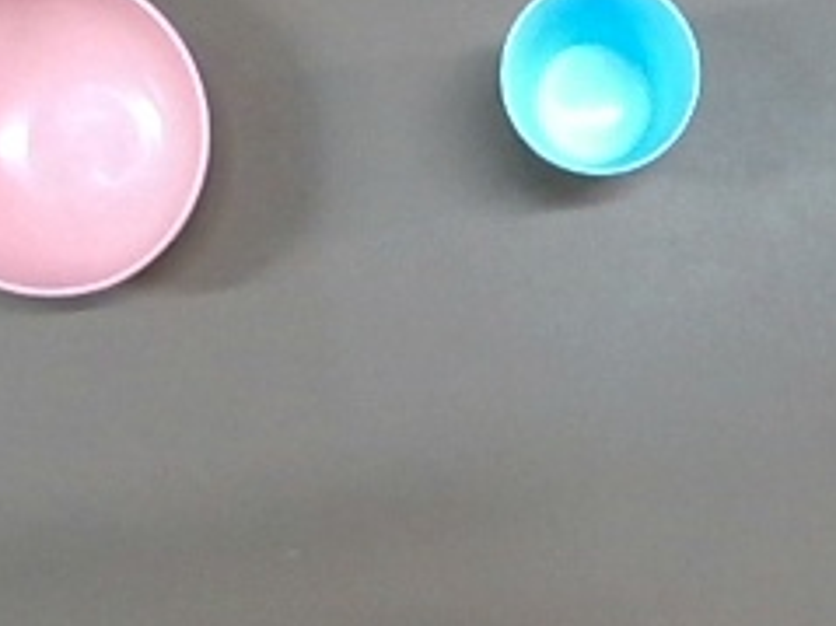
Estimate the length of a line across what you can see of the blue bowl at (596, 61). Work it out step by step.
Actual span: about 8.1 cm
Edge pixels: (530, 4), (669, 142)
Apparent span = sqrt((669 - 530)^2 + (142 - 4)^2) = 196 px
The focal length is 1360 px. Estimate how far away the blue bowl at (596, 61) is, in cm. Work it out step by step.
Depth = focal length * actual span / apparent span = 1360 * 8.1 / 196 = 56.2 cm
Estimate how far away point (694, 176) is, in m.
0.604
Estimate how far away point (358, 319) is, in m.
0.610
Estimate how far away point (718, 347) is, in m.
0.612
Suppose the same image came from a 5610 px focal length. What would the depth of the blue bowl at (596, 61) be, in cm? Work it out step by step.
Depth = focal length * actual span / apparent span = 5610 * 8.1 / 196 = 231.8 cm
